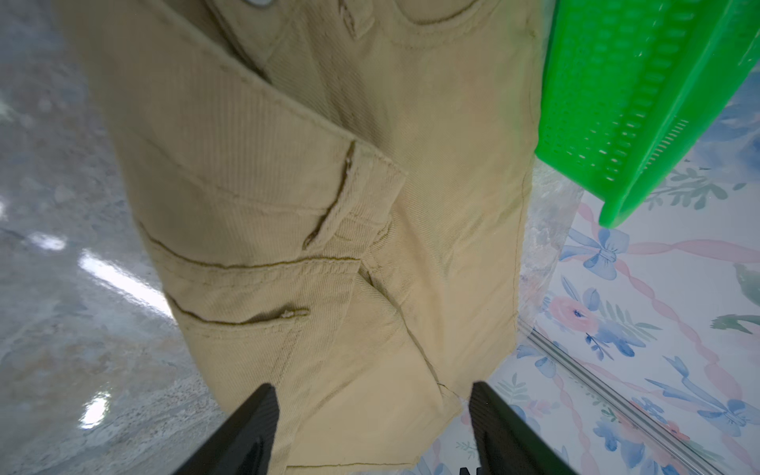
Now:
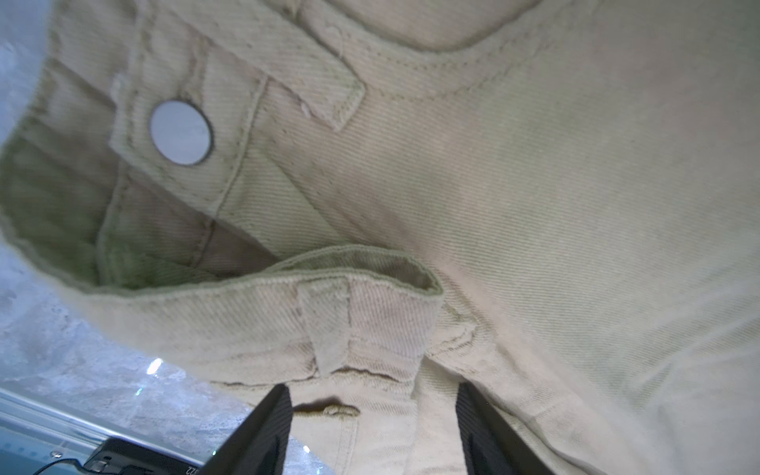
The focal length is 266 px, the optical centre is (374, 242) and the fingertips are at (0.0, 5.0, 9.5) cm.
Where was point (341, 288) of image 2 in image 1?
[372, 157]
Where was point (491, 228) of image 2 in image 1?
[410, 144]
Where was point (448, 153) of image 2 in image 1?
[401, 85]
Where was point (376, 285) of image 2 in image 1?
[384, 161]
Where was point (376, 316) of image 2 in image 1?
[376, 189]
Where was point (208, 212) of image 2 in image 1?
[257, 58]
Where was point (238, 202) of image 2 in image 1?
[280, 63]
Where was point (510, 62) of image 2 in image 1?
[433, 44]
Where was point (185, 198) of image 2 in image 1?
[239, 34]
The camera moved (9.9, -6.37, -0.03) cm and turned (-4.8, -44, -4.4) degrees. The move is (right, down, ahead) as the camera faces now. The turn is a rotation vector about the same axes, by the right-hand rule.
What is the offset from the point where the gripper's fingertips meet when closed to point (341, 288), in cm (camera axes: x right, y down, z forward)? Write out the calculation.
In image 1: (372, 157)
Lens distortion: small
With the camera's turn undone = (372, 157) rotated by (4.8, 44, 4.4) degrees = (646, 101)
Parallax in x = 646 - 341 = 305 px
Pixels from centre = 646 - 374 = 272 px
Depth = (focal length * move right - pixels from centre * move ahead) / parallax = (266 * 9.9 - 272 * (-0.03)) / 305 = (2633.4 - (-8.16)) / 305 = 2641.56 / 305 = 8.7 cm
Right of the camera = (x - centre x) * depth / focal length = (341 - 374) * 8.7 / 266 = -1.1 cm
Down from the camera = (y - centre y) * depth / focal length = (288 - 242) * 8.7 / 266 = 1.5 cm
From the fingertips = (right, down, depth) - fingertips = (-1.1, 1.5, 8.7) - (0.0, 5.0, 9.5) = (-1.1, -3.5, -0.8) cm
Would closing now pinch that exact spot? no
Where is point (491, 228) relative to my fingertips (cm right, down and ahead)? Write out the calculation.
In image 1: (410, 144)
Lens distortion: small
With the camera's turn undone = (410, 144) rotated by (4.8, 44, 4.4) degrees = (741, 60)
Parallax in x = 741 - 491 = 250 px
Pixels from centre = 741 - 374 = 367 px
Depth = (focal length * move right - pixels from centre * move ahead) / parallax = (266 * 9.9 - 367 * (-0.03)) / 250 = (2633.4 - (-11.01)) / 250 = 2644.41 / 250 = 10.6 cm
Right of the camera = (x - centre x) * depth / focal length = (491 - 374) * 10.6 / 266 = 4.7 cm
Down from the camera = (y - centre y) * depth / focal length = (228 - 242) * 10.6 / 266 = -0.6 cm
From the fingertips = (right, down, depth) - fingertips = (4.7, -0.6, 10.6) - (0.0, 5.0, 9.5) = (4.7, -5.6, 1.1) cm
Would closing now pinch that exact spot? no
